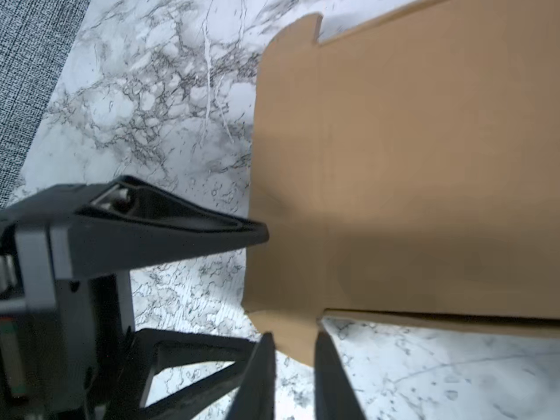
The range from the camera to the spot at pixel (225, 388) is sixteen centimetres.
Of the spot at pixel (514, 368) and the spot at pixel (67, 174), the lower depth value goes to the spot at pixel (514, 368).
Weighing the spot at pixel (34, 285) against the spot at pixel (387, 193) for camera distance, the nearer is the spot at pixel (34, 285).
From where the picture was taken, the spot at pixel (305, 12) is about twenty-seven centimetres away.
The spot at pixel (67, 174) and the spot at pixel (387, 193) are forty-six centimetres apart.
